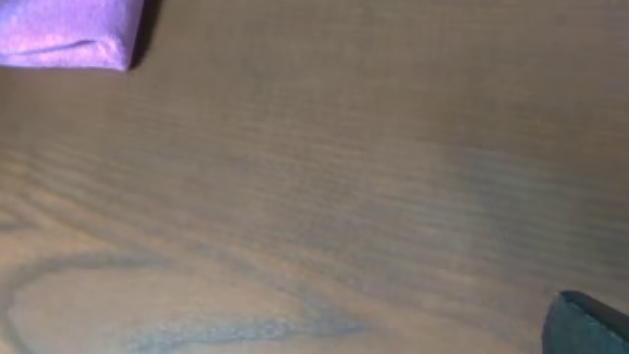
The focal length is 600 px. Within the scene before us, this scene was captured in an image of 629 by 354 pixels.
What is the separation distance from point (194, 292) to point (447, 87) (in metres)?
0.162

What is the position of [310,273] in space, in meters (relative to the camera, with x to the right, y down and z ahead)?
(-0.003, 0.045, 0.289)

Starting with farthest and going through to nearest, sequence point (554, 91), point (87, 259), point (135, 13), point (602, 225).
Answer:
point (135, 13) → point (87, 259) → point (554, 91) → point (602, 225)

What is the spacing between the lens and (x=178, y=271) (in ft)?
0.992

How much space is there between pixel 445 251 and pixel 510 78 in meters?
0.092

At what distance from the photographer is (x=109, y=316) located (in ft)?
0.992

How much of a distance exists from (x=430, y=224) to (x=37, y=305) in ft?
0.685

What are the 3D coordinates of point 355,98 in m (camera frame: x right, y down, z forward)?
(0.020, -0.041, 0.315)

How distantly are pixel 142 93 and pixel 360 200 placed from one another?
0.482 ft

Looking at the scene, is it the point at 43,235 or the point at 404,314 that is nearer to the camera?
the point at 404,314

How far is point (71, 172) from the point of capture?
1.107 ft

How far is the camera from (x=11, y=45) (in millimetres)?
345

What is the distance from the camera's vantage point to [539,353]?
10.18 inches

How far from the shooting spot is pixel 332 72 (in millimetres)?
323

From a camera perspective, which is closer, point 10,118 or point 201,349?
point 201,349

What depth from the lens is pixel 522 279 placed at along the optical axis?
0.883 ft

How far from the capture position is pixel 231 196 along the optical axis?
0.311 metres

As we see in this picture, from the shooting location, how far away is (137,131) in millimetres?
337

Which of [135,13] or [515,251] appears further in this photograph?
[135,13]

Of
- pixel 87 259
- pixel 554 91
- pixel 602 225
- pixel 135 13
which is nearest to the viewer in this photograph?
pixel 602 225

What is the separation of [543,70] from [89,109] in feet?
0.826

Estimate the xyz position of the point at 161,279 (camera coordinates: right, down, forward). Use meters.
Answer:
(-0.079, 0.052, 0.303)

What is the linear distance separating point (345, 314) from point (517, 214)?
8.8 cm
